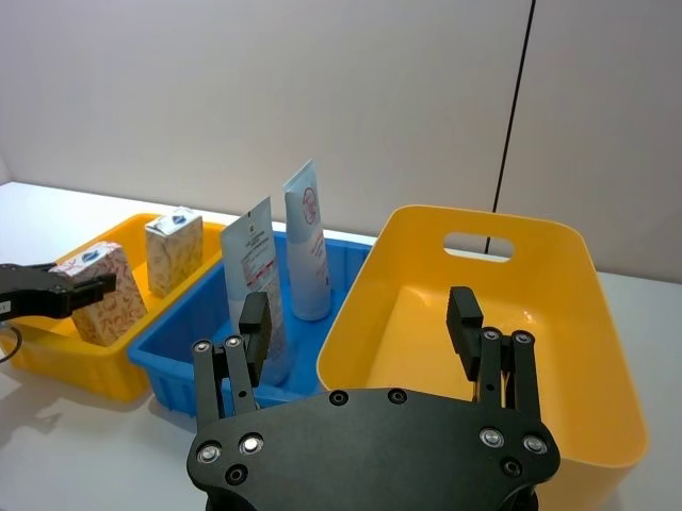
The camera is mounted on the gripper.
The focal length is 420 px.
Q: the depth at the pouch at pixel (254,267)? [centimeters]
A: 33.4 cm
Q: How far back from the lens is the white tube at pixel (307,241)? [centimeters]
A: 41.4 cm
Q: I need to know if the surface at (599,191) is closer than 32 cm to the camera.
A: No
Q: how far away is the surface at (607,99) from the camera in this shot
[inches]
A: 18.7 in
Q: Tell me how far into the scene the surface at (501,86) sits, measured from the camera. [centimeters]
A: 50.3 cm
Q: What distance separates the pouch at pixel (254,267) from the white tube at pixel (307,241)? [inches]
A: 3.6 in
